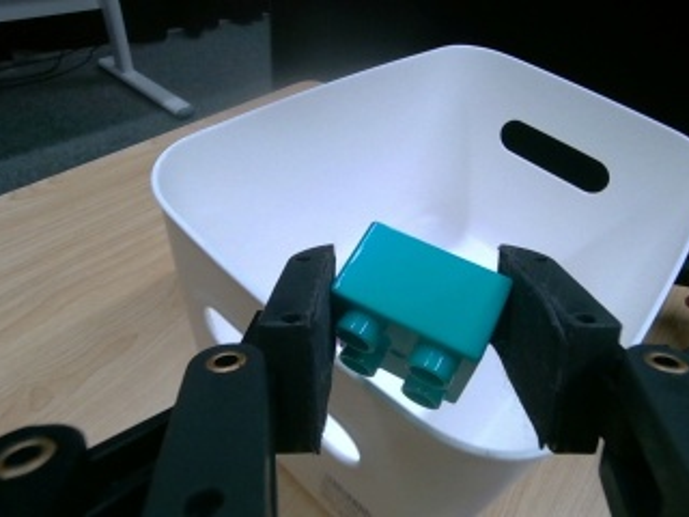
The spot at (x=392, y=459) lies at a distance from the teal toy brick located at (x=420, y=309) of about 7.3 cm.
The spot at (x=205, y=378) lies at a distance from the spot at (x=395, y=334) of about 3.8 cm.
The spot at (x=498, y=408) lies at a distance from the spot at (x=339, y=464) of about 14.7 cm.
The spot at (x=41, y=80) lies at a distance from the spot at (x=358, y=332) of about 203.1 cm.
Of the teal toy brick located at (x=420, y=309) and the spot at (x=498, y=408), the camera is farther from the spot at (x=498, y=408).
